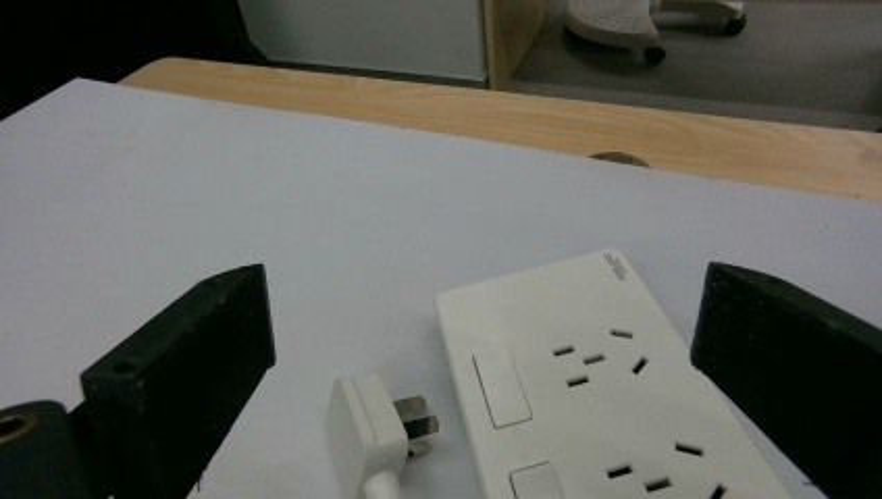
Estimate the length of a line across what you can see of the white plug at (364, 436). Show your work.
True size: about 3.7 cm
Edges: (327, 436), (423, 436)
Size in pixels = 423 - 327 = 96 px
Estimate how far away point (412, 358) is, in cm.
20.2
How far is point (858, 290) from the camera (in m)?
0.196
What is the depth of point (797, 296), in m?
0.076
